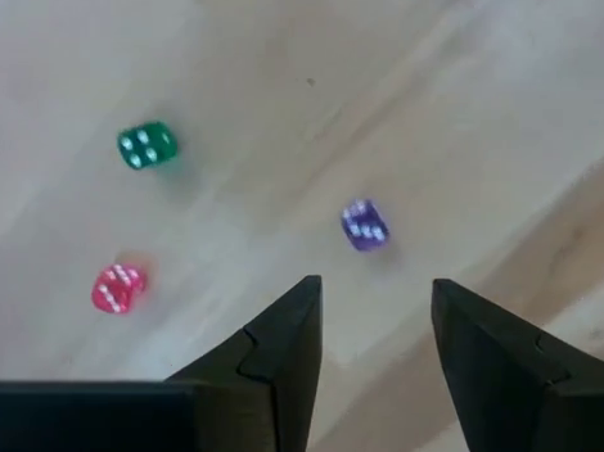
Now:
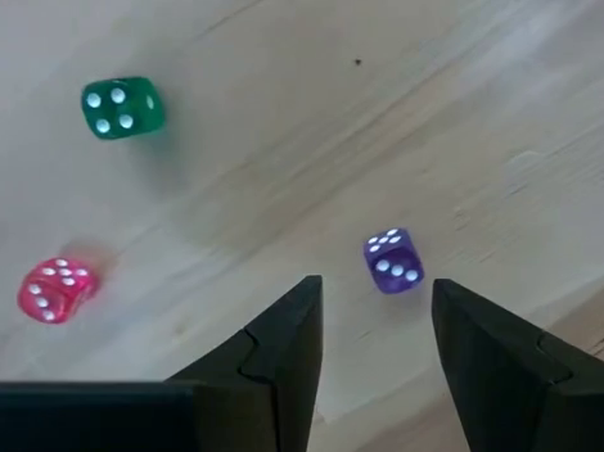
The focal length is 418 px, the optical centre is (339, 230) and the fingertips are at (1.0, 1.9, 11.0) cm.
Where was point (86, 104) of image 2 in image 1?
[121, 146]
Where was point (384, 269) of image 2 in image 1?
[357, 233]
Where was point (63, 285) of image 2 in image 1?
[122, 284]
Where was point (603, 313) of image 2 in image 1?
[544, 242]
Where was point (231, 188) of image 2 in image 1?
[234, 191]
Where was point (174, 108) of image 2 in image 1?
[183, 138]
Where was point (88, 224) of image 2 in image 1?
[132, 235]
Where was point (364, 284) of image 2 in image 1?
[345, 247]
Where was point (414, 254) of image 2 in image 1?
[378, 218]
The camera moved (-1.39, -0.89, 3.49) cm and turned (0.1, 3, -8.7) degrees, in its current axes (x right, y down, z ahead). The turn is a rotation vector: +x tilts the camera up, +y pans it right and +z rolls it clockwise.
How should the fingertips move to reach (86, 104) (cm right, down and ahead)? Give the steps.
Match in image 1: (121, 146)
Lens distortion: small
Without the rotation = (121, 146) rotated by (-0.1, -3, 8.7) degrees = (108, 110)
Shift in x = 108 - 86 = 22 px
Pixels from centre = 108 - 339 = -231 px
Depth = (focal length · move right - pixels from centre · move ahead) / shift = (418 · (-1.39) - (-231) · 3.49) / 22 = (-581.02 - (-806.19)) / 22 = 225.17 / 22 = 10.2 cm
Right of the camera = (x - centre x) · depth / focal length = (86 - 339) · 10.2 / 418 = -6.2 cm
Down from the camera = (y - centre y) · depth / focal length = (104 - 230) · 10.2 / 418 = -3.1 cm
From the fingertips = (right, down, depth) - fingertips = (-6.2, -3.1, 10.2) - (1.0, 1.9, 11.0) = (-7.2, -5.0, -0.8) cm
Is that point where the fingertips would close? no
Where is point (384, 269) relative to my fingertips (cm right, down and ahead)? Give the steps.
Match in image 1: (357, 233)
Lens distortion: small
Without the rotation = (357, 233) rotated by (-0.1, -3, 8.7) degrees = (334, 235)
Shift in x = 334 - 384 = -50 px
Pixels from centre = 334 - 339 = -5 px
Depth = (focal length · move right - pixels from centre · move ahead) / shift = (418 · (-1.39) - (-5) · 3.49) / (-50) = (-581.02 - (-17.45)) / (-50) = -563.57 / (-50) = 11.3 cm
Right of the camera = (x - centre x) · depth / focal length = (384 - 339) · 11.3 / 418 = 1.2 cm
Down from the camera = (y - centre y) · depth / focal length = (269 - 230) · 11.3 / 418 = 1.1 cm
From the fingertips = (right, down, depth) - fingertips = (1.2, 1.1, 11.3) - (1.0, 1.9, 11.0) = (0.2, -0.8, 0.3) cm
Is that point where the fingertips would close? maybe
